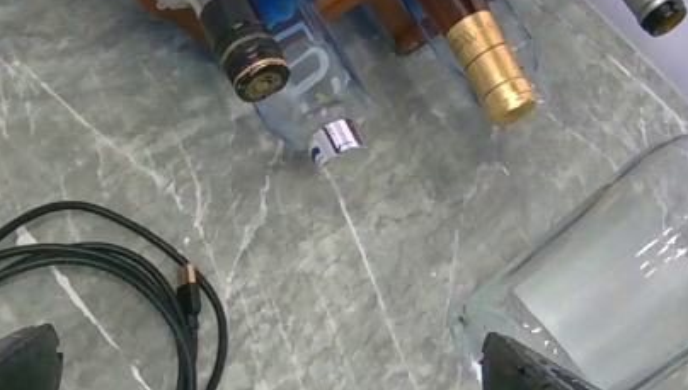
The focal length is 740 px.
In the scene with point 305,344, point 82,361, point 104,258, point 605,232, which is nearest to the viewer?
point 605,232

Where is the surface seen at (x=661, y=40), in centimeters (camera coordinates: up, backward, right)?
(15.4, -77.4, 31.8)

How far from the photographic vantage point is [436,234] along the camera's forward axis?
21.38 inches

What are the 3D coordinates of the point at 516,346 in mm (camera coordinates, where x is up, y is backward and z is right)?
(-27, -133, 31)

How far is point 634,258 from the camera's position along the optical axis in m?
0.35

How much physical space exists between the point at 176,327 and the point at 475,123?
32.1cm

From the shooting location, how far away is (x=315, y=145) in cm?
44.7

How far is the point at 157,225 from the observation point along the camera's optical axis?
0.46m

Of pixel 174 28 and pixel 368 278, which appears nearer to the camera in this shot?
pixel 368 278

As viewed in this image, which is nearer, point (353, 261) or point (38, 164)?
point (38, 164)

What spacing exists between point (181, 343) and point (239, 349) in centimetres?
4.1

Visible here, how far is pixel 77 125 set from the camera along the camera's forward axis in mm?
478

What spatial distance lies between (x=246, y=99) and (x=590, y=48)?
48.4 centimetres

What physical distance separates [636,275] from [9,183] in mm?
354

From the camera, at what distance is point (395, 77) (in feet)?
2.02

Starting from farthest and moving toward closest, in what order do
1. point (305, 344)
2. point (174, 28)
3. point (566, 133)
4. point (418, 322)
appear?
1. point (566, 133)
2. point (174, 28)
3. point (418, 322)
4. point (305, 344)

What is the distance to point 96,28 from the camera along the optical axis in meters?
0.53

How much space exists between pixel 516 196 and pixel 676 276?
0.838 ft

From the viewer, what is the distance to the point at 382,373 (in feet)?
1.52

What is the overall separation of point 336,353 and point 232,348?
0.222ft

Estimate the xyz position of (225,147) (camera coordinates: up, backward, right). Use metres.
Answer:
(0.032, -0.513, -0.083)

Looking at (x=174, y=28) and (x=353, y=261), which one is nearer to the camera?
(x=353, y=261)

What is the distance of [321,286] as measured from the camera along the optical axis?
0.48 metres
